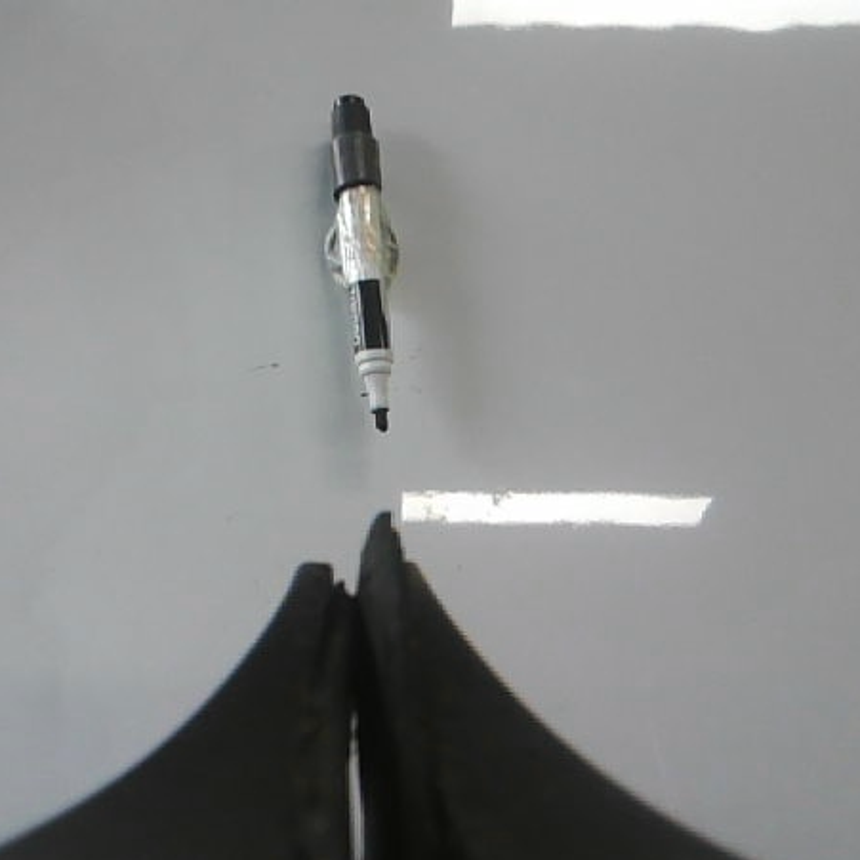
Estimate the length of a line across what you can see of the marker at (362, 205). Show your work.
Real size ≈ 11.2 cm
Edge pixels: (362, 100), (362, 380)
Size in pixels = 380 − 100 = 280 px
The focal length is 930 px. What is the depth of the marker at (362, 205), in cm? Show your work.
Depth = focal length × real size / size in pixels = 930 × 11.2 / 280 = 37.2 cm
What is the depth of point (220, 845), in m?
0.06
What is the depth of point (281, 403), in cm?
37.8
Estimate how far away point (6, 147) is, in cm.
39.5
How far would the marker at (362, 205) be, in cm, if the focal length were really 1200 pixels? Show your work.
Depth = focal length × real size / size in pixels = 1200 × 11.2 / 280 = 48.0 cm
